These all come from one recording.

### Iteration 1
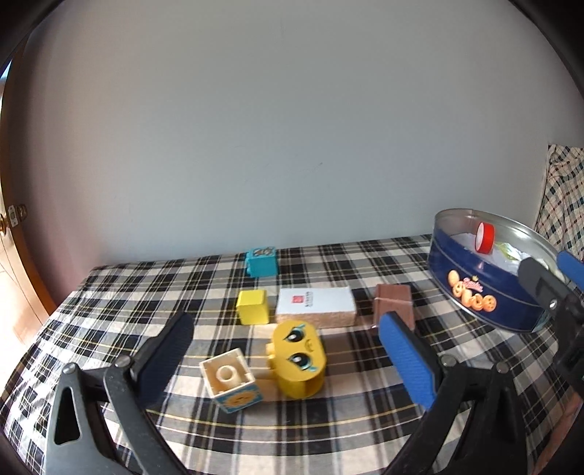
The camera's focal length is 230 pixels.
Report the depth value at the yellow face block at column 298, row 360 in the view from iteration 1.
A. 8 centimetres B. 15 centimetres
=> B. 15 centimetres

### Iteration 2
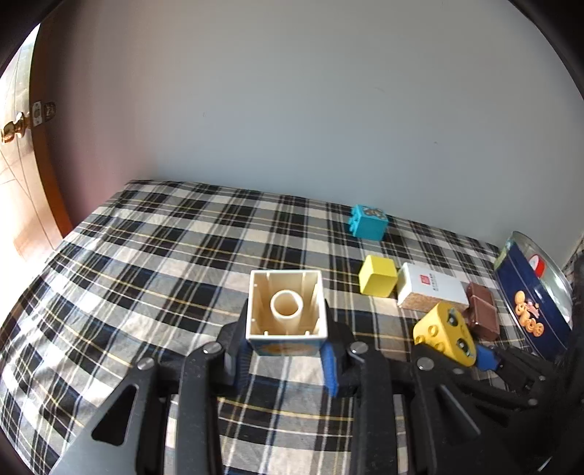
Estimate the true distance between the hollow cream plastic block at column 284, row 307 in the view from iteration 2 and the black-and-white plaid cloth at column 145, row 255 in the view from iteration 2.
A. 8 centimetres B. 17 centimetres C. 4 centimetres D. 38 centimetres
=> B. 17 centimetres
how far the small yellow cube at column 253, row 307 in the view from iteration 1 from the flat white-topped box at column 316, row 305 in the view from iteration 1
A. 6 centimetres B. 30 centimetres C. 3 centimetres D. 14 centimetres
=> A. 6 centimetres
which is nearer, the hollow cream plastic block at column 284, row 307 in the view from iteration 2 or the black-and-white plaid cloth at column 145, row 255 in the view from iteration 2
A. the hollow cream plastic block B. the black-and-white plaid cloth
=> A. the hollow cream plastic block
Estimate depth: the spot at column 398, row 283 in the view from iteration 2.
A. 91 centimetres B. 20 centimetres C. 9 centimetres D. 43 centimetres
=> B. 20 centimetres
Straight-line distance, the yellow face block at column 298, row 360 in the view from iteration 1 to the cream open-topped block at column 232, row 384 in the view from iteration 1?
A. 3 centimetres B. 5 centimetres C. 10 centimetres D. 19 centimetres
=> B. 5 centimetres
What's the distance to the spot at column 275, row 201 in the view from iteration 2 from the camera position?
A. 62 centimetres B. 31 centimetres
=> B. 31 centimetres
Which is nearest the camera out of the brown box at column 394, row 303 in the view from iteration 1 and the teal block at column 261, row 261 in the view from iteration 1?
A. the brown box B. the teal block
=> A. the brown box
